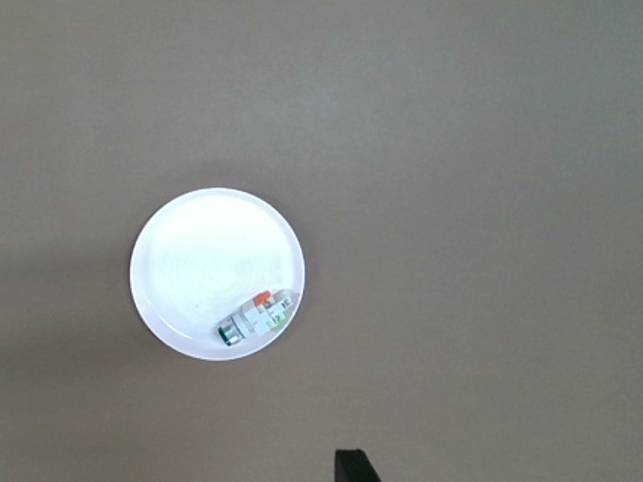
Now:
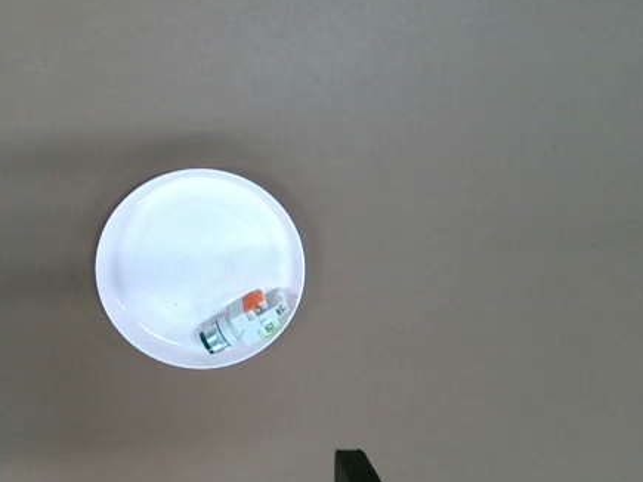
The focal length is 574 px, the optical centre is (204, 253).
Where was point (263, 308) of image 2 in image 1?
[271, 303]
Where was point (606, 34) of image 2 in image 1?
[534, 77]
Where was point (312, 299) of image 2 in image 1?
[312, 299]
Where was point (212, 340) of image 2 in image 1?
[228, 333]
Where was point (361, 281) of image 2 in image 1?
[352, 282]
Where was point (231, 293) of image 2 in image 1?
[243, 294]
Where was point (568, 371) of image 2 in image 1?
[536, 359]
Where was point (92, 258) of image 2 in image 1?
[127, 264]
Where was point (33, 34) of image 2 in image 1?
[82, 86]
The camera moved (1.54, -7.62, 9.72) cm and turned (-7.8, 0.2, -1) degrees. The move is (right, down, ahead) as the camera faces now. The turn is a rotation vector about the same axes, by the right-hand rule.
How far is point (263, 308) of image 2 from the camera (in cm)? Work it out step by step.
Same point in image 1: (271, 303)
Lens distortion: small
With the camera's turn undone = (271, 303) rotated by (7.8, -0.2, 1) degrees = (269, 226)
Disparity in y = 226 - 308 = -82 px
Pixels from centre = 226 - 253 = -27 px
Depth = (focal length * move down - pixels from centre * move ahead) / disparity = (574 * (-7.62) - (-27) * 9.72) / (-82) = (-4373.88 - (-262.44)) / (-82) = -4111.44 / (-82) = 50.1 cm
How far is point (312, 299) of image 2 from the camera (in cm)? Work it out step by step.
Same point in image 1: (312, 299)
Lens distortion: small
With the camera's turn undone = (312, 299) rotated by (7.8, -0.2, 1) degrees = (310, 223)
Disparity in y = 223 - 299 = -76 px
Pixels from centre = 223 - 253 = -30 px
Depth = (focal length * move down - pixels from centre * move ahead) / disparity = (574 * (-7.62) - (-30) * 9.72) / (-76) = (-4373.88 - (-291.6)) / (-76) = -4082.28 / (-76) = 53.7 cm
